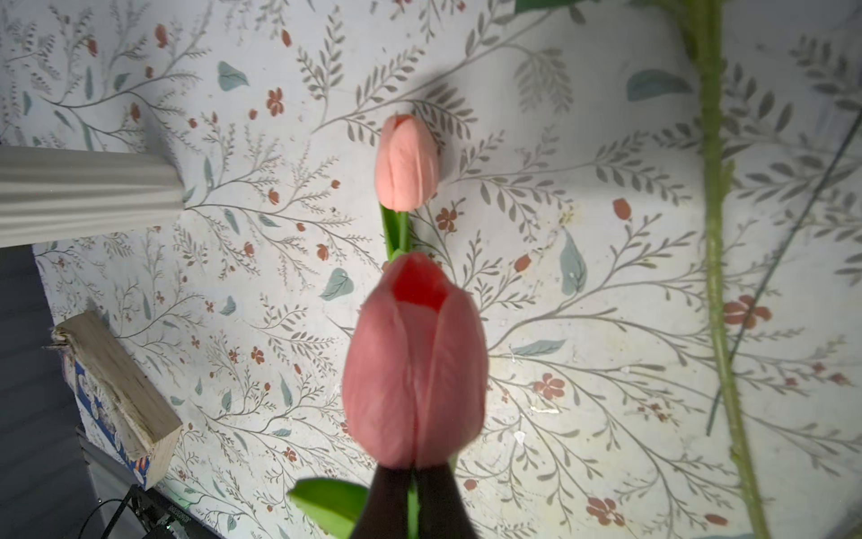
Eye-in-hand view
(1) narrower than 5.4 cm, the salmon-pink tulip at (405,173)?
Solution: yes
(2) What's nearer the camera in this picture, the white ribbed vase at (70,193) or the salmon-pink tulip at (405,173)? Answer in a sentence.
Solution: Of the white ribbed vase at (70,193) and the salmon-pink tulip at (405,173), the lower depth value goes to the salmon-pink tulip.
